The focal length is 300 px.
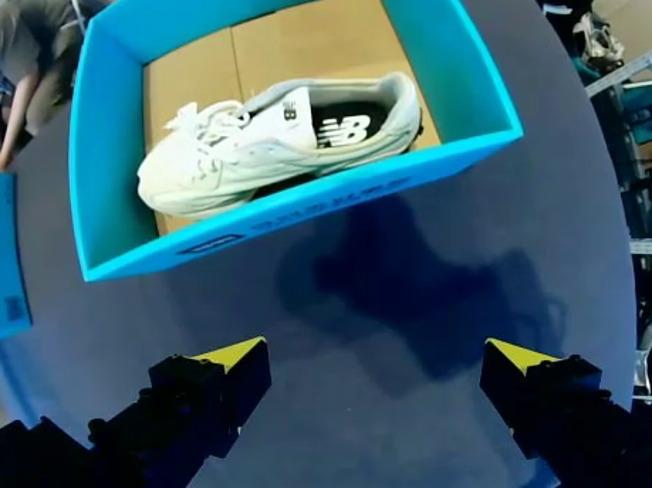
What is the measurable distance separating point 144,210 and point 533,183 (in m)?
0.49

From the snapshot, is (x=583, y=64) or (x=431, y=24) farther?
(x=583, y=64)

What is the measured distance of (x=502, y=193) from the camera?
31.6 cm

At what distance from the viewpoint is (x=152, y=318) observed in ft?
1.09

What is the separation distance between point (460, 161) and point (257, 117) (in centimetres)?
17.1

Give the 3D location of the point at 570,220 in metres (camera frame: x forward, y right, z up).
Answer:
(0.313, 0.336, 0.031)

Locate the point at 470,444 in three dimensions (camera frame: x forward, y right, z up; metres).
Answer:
(0.320, 0.192, -0.293)

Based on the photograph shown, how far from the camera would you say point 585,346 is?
0.31m

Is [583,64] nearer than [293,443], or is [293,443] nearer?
[293,443]

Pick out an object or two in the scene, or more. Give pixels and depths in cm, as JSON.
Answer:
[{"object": "white shoe", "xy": [272, 142], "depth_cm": 20.5}]

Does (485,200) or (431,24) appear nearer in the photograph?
(431,24)

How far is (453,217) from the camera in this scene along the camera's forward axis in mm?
319

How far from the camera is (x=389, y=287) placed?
0.32m

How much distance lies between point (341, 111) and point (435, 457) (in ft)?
1.49

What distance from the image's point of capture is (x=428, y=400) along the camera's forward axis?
0.32 m

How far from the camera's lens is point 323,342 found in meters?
0.33

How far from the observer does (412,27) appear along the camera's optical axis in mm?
266

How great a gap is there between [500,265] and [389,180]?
7.98 inches
